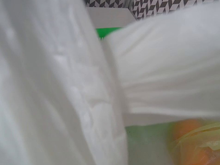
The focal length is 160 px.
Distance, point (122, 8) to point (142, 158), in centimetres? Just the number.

67.6

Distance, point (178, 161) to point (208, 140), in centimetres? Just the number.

9.7

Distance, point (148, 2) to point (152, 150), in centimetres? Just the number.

57.7

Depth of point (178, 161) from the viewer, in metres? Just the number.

0.362

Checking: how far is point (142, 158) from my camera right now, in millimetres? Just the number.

367

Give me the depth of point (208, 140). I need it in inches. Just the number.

12.0

